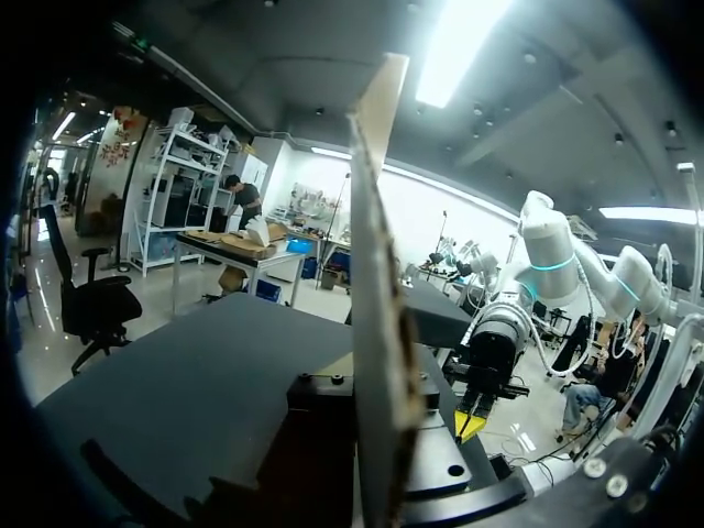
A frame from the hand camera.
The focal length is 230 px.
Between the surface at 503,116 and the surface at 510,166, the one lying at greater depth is the surface at 510,166.
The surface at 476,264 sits 4.5 feet from the camera.
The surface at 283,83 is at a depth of 8.6 feet.
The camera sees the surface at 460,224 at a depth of 15.8 feet.
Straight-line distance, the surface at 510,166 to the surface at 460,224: 5.9 feet.
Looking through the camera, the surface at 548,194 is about 12.1 feet away.
